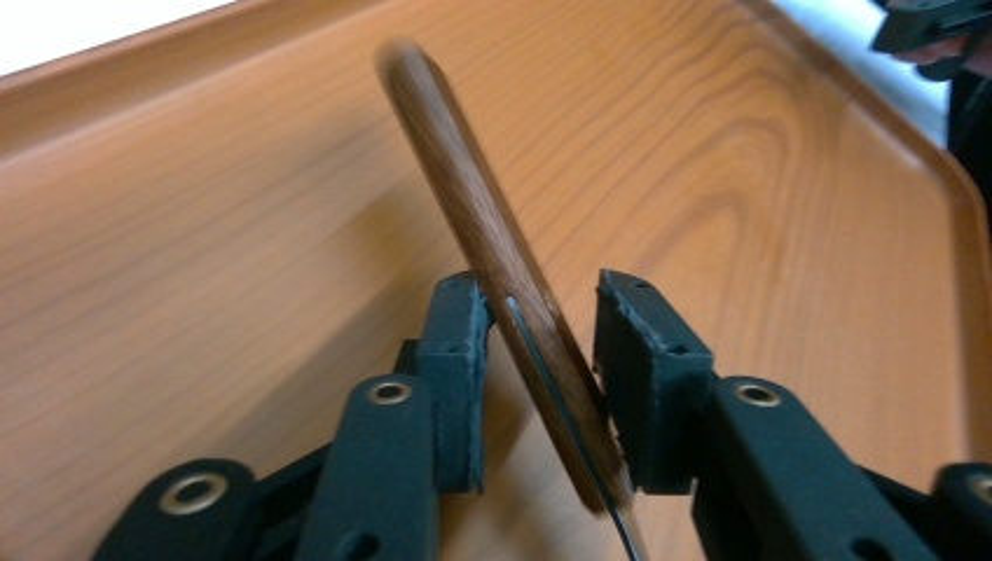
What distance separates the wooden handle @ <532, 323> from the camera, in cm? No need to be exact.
9cm.

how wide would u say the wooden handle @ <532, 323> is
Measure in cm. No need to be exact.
1cm.

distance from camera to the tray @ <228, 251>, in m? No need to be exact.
0.11m.

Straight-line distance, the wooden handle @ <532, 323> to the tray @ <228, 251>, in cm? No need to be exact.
7cm.

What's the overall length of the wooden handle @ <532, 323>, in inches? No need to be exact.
3in.

